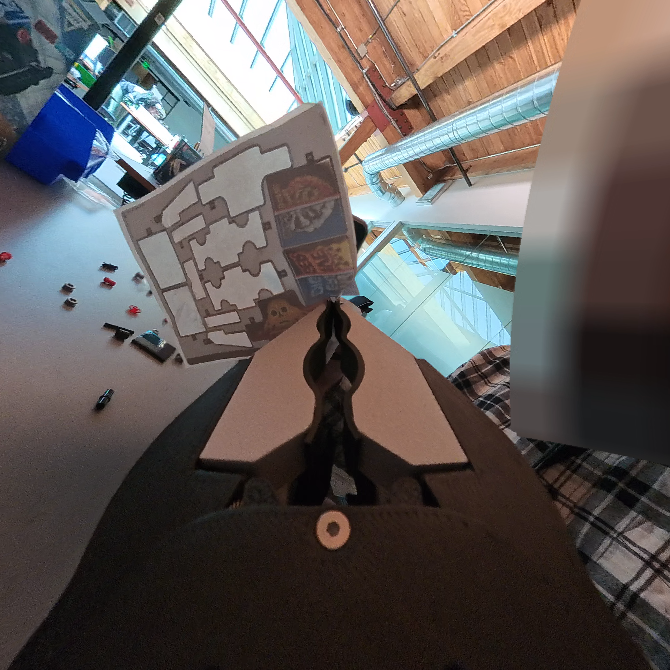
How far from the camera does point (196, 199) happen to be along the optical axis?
0.421 ft

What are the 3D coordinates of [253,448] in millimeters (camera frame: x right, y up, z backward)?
(-19, -27, -67)

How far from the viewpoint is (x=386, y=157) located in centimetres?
361.5

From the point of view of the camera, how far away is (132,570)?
0.146 feet

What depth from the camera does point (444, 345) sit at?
9.142ft

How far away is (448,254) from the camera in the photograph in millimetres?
4205

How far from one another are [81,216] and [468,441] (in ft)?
1.704

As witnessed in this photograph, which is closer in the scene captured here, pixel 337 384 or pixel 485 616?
pixel 485 616

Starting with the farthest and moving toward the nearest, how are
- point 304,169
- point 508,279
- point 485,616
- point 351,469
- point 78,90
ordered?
point 508,279 → point 78,90 → point 351,469 → point 304,169 → point 485,616

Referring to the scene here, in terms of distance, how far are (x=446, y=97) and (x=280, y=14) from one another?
117.11 inches

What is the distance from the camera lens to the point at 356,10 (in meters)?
3.245

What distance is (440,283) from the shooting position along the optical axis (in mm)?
2944

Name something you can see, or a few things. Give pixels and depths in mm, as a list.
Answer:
- sticker sheet [232, 250]: 135 mm
- blue bin [54, 145]: 347 mm
- bench [54, 399]: 163 mm

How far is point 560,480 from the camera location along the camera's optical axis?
24.4 cm

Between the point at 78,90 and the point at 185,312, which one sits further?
the point at 78,90

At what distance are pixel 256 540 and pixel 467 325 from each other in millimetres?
3061

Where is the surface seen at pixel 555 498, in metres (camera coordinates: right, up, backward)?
(0.186, -0.138, -0.238)

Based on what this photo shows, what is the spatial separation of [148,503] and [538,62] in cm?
373.1
